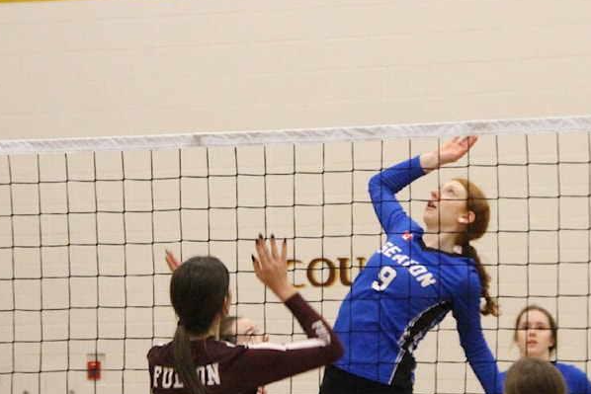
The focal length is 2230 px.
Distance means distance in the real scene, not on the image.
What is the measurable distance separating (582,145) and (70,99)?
386 centimetres

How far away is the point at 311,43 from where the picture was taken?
16.1 metres

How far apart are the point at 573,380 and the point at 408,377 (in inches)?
35.4

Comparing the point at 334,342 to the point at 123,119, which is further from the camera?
the point at 123,119

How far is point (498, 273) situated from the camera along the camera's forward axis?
1528 cm

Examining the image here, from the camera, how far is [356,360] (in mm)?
10275

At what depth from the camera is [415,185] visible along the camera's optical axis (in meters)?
15.5

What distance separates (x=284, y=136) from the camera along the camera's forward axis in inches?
402

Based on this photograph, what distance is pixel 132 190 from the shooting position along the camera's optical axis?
1635 cm

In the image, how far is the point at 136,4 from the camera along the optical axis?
54.2ft

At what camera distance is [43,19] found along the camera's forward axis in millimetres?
16727

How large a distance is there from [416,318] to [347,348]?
351 millimetres

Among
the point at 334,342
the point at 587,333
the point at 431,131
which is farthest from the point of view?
the point at 587,333

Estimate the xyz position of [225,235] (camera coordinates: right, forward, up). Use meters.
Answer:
(-0.50, 16.05, -0.28)

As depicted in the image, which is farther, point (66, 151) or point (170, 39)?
point (170, 39)

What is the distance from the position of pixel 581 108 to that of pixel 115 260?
11.7 ft

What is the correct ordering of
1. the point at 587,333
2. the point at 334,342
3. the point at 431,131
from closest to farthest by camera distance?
the point at 334,342 < the point at 431,131 < the point at 587,333

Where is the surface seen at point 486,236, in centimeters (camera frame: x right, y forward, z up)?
(134, 1560, -28)

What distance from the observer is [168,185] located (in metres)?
16.2

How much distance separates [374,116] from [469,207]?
562 centimetres

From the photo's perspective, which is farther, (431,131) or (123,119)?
(123,119)

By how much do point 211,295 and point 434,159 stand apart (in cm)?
273

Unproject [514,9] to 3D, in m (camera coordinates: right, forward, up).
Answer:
(1.54, 15.69, 1.32)
